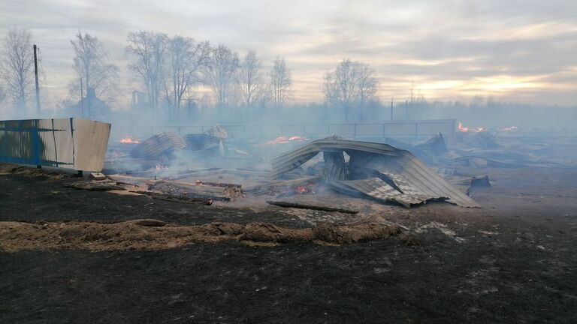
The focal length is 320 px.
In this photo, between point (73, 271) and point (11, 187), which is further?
point (11, 187)

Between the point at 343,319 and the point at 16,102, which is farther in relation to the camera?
the point at 16,102

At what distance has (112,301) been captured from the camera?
3955 millimetres

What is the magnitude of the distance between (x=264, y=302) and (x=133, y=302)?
1.60 meters

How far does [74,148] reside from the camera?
12.8m

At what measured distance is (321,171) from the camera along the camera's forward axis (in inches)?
556

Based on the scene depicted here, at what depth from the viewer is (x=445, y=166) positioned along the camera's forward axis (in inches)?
853

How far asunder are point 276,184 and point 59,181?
329 inches

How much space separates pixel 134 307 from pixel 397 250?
4302 mm

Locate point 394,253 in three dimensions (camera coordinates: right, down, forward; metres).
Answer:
(1.87, 1.62, 5.67)

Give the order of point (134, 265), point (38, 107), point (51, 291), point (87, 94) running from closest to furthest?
point (51, 291), point (134, 265), point (38, 107), point (87, 94)

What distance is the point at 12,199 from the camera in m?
9.38

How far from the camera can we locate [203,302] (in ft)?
12.9

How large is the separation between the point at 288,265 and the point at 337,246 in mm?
1287

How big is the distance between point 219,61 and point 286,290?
2091 inches

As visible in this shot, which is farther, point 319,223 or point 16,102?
point 16,102

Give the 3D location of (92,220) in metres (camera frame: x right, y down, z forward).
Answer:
(-4.54, 1.35, 7.46)

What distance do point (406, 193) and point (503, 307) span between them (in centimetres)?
637

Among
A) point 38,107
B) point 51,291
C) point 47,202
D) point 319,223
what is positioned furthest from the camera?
point 38,107

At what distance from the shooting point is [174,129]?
1676 inches

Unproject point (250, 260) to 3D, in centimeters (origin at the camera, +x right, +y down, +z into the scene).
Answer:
(-63, 164, 532)

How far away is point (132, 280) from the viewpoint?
457 centimetres

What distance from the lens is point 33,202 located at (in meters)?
9.02
